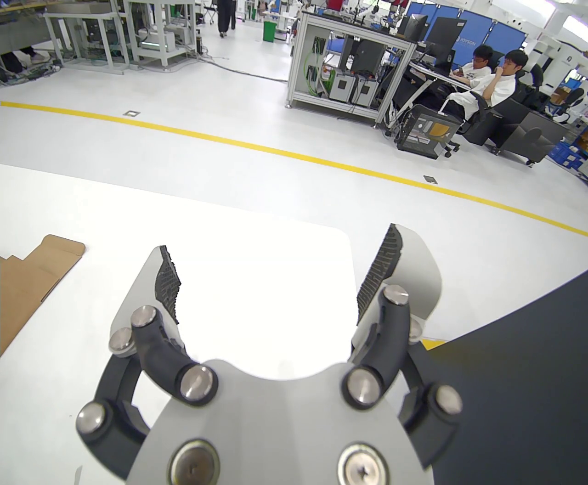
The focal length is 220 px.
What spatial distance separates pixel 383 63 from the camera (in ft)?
8.838

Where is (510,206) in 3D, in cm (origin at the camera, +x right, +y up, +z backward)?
(222.7, 32.4, -200.9)

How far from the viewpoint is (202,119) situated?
6.944 ft

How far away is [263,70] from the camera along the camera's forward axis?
3.543 m

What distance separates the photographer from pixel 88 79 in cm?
248.6

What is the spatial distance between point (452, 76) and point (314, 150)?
1747 millimetres

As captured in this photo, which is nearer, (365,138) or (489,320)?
(489,320)

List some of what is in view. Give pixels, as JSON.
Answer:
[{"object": "carton", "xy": [32, 270]}]

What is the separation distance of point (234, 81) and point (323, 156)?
2.044 metres

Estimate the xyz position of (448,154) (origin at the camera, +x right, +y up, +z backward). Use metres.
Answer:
(1.891, 0.980, -2.421)

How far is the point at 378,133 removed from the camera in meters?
2.563

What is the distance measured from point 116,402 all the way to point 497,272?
6.634 ft

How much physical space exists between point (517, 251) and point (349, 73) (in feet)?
7.920

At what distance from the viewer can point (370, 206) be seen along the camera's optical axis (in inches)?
63.60

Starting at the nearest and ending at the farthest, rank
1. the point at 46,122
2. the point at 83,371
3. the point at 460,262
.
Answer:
the point at 83,371 → the point at 460,262 → the point at 46,122

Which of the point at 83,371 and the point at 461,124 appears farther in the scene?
the point at 461,124

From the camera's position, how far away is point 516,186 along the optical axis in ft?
7.691

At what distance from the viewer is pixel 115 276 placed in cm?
31.6
